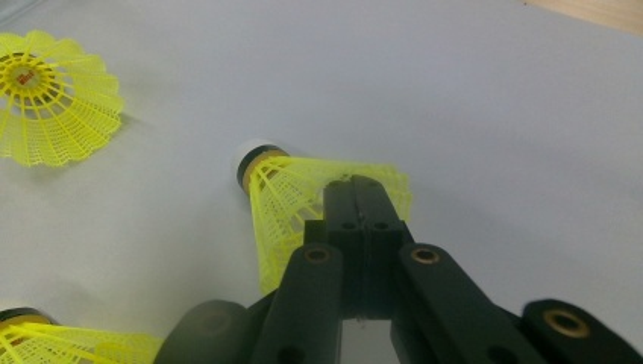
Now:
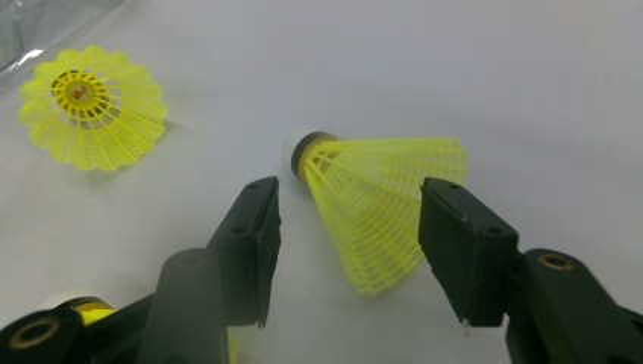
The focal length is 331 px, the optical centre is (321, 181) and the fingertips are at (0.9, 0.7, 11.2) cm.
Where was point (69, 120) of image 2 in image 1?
[11, 107]
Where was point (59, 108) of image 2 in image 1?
[2, 93]
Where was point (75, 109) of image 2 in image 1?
[19, 96]
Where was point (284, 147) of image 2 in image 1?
[234, 157]
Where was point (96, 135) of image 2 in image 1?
[43, 126]
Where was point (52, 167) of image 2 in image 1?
out of view
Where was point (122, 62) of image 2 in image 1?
[72, 50]
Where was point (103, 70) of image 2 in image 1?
[52, 56]
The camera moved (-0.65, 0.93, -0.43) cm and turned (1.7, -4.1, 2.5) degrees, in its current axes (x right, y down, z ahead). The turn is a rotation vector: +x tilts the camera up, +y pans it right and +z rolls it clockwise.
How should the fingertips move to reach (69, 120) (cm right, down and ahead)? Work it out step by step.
In image 1: (11, 107)
Lens distortion: small
Without the rotation = (11, 107) rotated by (-1.7, 4.1, -2.5) degrees = (52, 134)
Disparity in x = 52 - 69 = -17 px
Pixels from centre = 52 - 321 = -269 px
Depth = (focal length * move right - pixels from centre * move ahead) / disparity = (331 * (-0.65) - (-269) * (-0.43)) / (-17) = (-215.15 - 115.67) / (-17) = -330.82 / (-17) = 19.5 cm
Right of the camera ~ -15.0 cm
Down from the camera ~ -3.6 cm
From the fingertips = (right, down, depth) - fingertips = (-15.0, -3.6, 19.5) - (0.9, 0.7, 11.2) = (-15.9, -4.3, 8.3) cm
Would the fingertips close on that exact spot? no
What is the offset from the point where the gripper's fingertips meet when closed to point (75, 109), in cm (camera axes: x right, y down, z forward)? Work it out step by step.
In image 1: (19, 96)
Lens distortion: small
Without the rotation = (19, 96) rotated by (-1.7, 4.1, -2.5) degrees = (59, 123)
Disparity in x = 59 - 75 = -16 px
Pixels from centre = 59 - 321 = -262 px
Depth = (focal length * move right - pixels from centre * move ahead) / disparity = (331 * (-0.65) - (-262) * (-0.43)) / (-16) = (-215.15 - 112.66) / (-16) = -327.81 / (-16) = 20.5 cm
Right of the camera ~ -15.4 cm
Down from the camera ~ -4.5 cm
From the fingertips = (right, down, depth) - fingertips = (-15.4, -4.5, 20.5) - (0.9, 0.7, 11.2) = (-16.3, -5.2, 9.3) cm
Would the fingertips close on that exact spot? no
